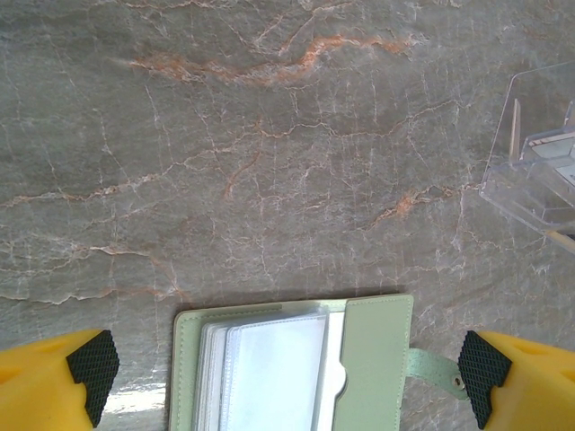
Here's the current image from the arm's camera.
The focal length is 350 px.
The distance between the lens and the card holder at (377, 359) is 23.0 centimeters.
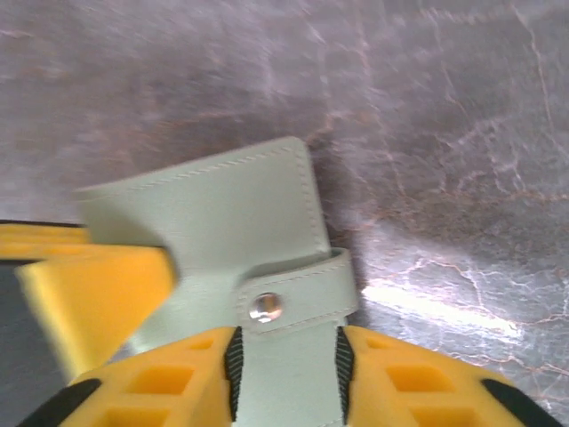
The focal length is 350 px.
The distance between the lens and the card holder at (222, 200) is 11.0 centimeters.
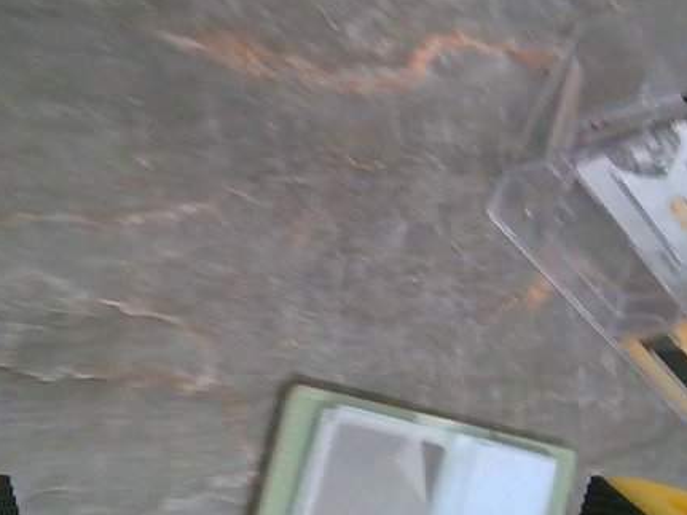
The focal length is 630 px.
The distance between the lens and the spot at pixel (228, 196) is 19.3 centimeters.
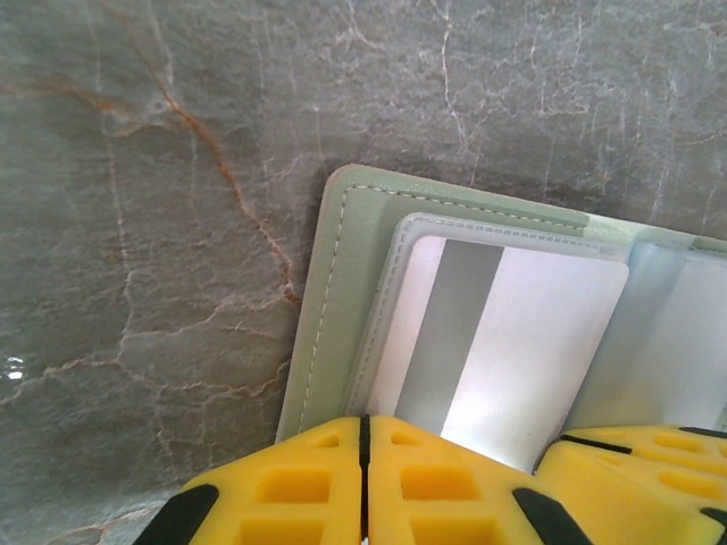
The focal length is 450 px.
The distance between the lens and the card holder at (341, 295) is 8.3 centimeters.
